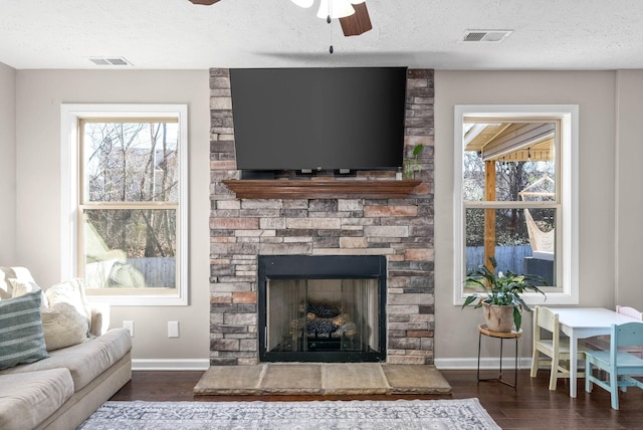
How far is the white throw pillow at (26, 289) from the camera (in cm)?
322.3
